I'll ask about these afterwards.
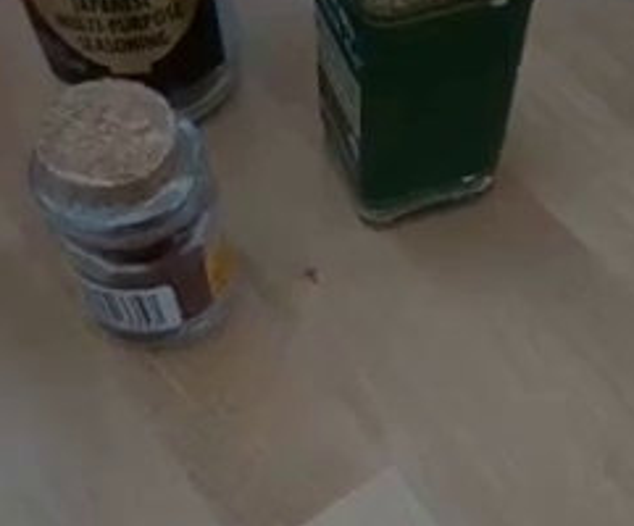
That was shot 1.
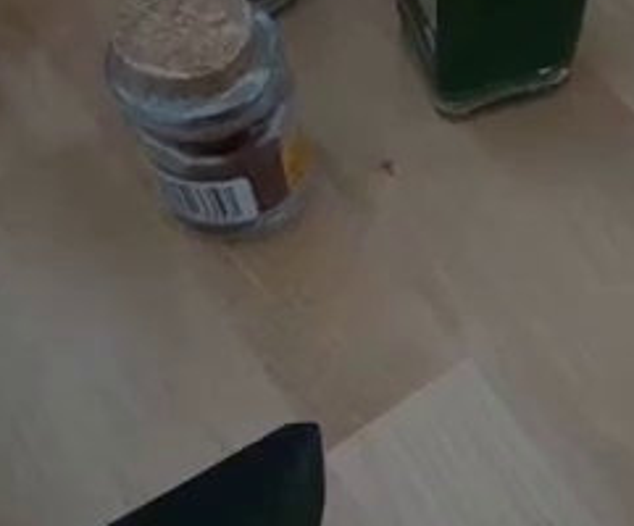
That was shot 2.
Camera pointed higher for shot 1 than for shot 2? yes
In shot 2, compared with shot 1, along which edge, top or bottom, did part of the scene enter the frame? bottom
